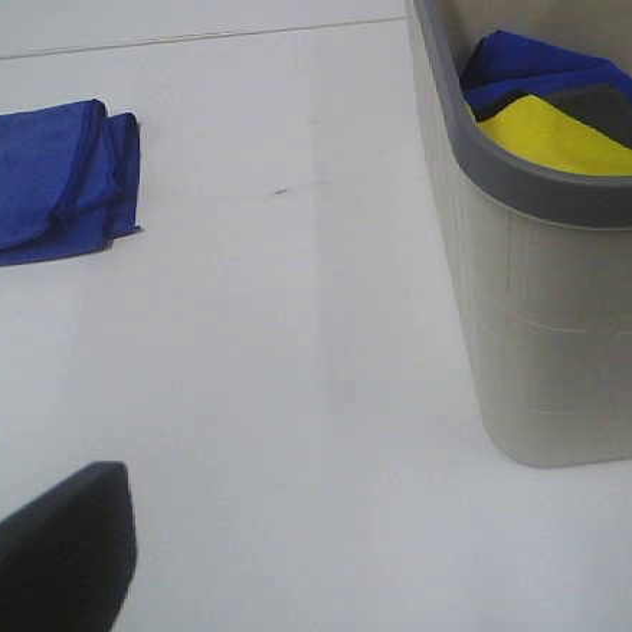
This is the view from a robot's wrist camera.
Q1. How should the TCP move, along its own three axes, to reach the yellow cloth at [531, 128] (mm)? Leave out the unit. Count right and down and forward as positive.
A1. [91, -22, 374]

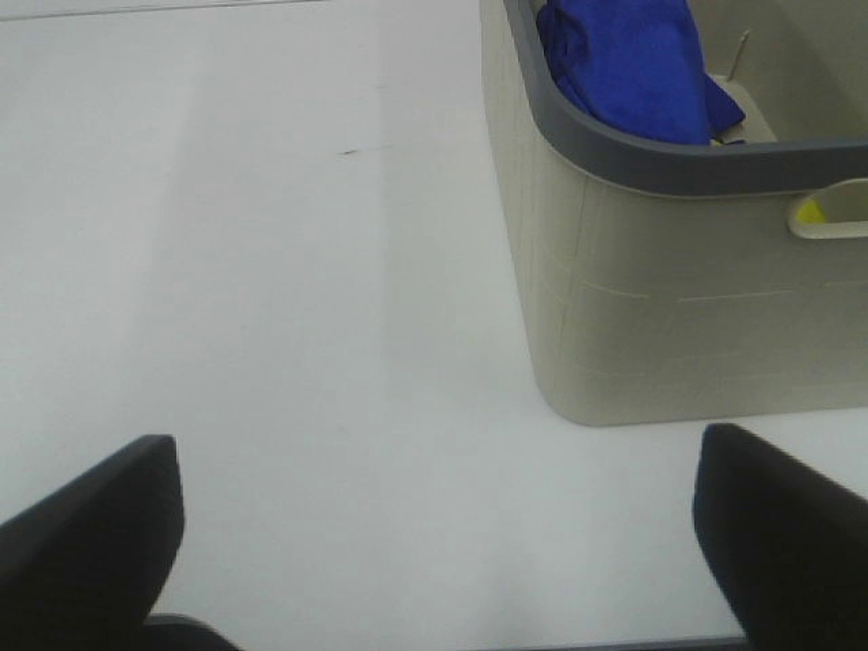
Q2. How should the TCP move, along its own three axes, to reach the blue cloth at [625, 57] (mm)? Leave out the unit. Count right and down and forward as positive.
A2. [126, -63, 347]

